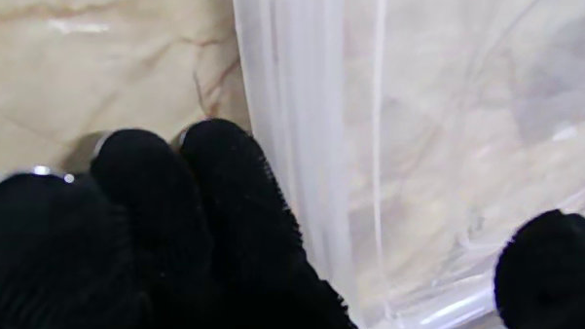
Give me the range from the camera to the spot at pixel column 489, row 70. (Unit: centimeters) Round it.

14 cm

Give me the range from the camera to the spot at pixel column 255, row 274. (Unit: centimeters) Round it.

9 cm

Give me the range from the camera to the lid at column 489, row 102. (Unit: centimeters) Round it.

14 cm

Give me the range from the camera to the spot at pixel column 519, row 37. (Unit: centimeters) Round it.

13 cm

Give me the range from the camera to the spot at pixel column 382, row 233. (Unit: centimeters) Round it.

15 cm

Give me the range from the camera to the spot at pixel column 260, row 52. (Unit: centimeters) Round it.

10 cm

